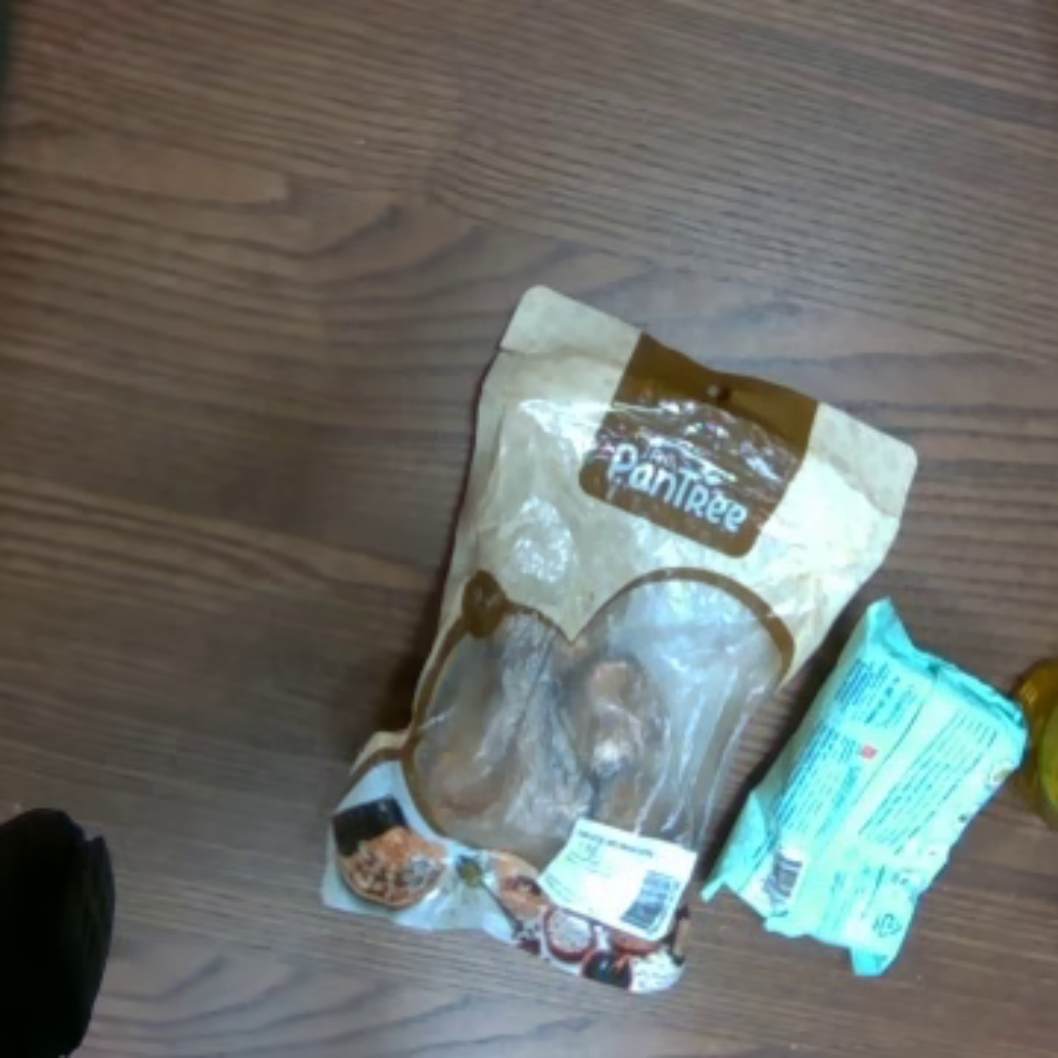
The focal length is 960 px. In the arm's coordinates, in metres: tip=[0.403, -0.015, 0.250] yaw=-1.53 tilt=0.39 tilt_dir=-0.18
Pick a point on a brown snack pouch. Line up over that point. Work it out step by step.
Brown snack pouch: pixel (686, 501)
Where the gripper would land: (492, 577)
Gap right in the image: about 0.067 m
Gap up in the image: about 0.025 m
Image right, in the arm's axes = (cos(yaw), sin(yaw)) = (cos(-1.53), sin(-1.53)) = (0.041, -0.999)
Image up, in the arm's axes = (-sin(yaw), cos(yaw)) = (0.999, 0.041)
Move = gap right * image right + gap up * image up = 0.067 * (0.041, -0.999) + 0.025 * (0.999, 0.041) = (0.028, -0.066) m
New position = tip + move = (0.403, -0.015) + (0.028, -0.066) = (0.431, -0.081) m
Length of the move = sqrt(0.028^2 + (-0.066)^2) = 0.072 m
Lined up before the move (within 0.02 m)? 0.072 >= 0.02, so no
